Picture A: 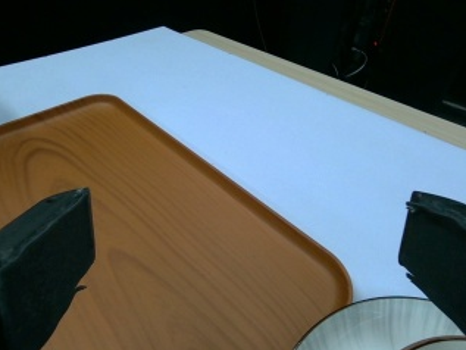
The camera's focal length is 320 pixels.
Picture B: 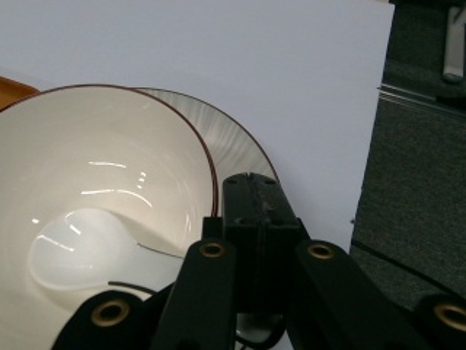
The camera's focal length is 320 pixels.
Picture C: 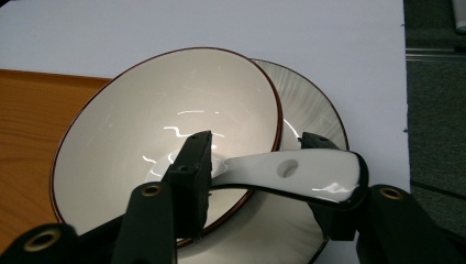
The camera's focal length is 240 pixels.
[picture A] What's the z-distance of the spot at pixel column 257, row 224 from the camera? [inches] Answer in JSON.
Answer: {"result_in": 10.5}
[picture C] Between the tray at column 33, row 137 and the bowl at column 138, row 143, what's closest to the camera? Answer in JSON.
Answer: {"result": "bowl"}
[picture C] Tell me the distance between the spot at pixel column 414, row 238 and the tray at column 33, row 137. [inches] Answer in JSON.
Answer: {"result_in": 12.5}
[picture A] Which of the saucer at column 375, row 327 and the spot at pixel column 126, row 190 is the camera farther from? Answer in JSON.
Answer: {"result": "spot at pixel column 126, row 190"}
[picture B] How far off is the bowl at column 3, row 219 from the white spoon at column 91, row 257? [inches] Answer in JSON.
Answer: {"result_in": 1.7}
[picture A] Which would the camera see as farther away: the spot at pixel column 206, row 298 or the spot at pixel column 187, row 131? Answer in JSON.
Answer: {"result": "spot at pixel column 187, row 131"}
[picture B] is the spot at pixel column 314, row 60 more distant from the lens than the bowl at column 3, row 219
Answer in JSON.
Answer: {"result": true}
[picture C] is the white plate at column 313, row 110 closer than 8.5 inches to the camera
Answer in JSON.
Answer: {"result": true}
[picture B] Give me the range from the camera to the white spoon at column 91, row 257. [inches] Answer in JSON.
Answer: {"result_in": 6.3}
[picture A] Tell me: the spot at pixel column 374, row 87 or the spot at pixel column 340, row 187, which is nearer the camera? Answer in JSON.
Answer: {"result": "spot at pixel column 340, row 187"}
